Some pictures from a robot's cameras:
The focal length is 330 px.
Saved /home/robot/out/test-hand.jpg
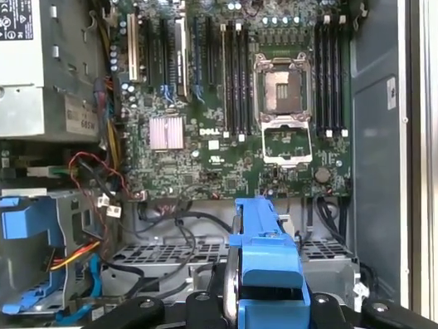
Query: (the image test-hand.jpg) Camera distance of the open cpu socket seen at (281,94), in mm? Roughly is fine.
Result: 443 millimeters from the camera.
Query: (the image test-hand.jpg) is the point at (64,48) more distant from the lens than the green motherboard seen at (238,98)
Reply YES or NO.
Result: NO
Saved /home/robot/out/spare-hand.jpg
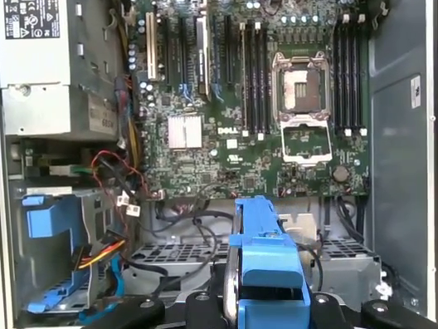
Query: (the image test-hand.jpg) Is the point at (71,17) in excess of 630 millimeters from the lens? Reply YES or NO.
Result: NO
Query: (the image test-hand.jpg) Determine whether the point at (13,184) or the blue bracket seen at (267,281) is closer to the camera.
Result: The blue bracket seen at (267,281), it seems.
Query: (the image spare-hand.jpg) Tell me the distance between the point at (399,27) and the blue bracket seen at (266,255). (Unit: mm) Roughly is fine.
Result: It comes to 366 millimeters.
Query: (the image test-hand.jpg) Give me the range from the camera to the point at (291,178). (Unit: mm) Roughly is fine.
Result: Somewhere near 447 millimeters.
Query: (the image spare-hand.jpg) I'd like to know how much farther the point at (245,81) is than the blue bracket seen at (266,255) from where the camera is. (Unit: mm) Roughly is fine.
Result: Just about 336 millimeters.
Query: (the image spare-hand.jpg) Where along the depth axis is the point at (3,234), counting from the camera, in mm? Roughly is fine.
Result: Close to 310 millimeters.
